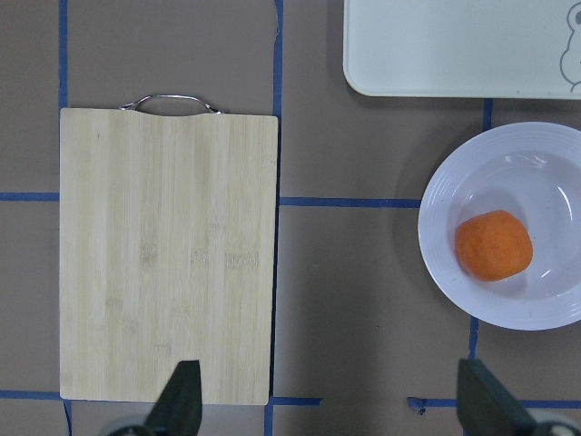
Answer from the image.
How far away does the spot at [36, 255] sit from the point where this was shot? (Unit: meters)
roughly 0.484 m
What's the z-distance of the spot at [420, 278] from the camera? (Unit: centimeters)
roughly 49.5 cm
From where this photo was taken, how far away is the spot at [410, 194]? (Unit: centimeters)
roughly 48.8 cm
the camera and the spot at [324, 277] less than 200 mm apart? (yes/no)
no
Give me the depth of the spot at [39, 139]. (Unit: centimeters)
roughly 47.5 cm
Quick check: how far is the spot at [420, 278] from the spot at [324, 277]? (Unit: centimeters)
roughly 11.3 cm
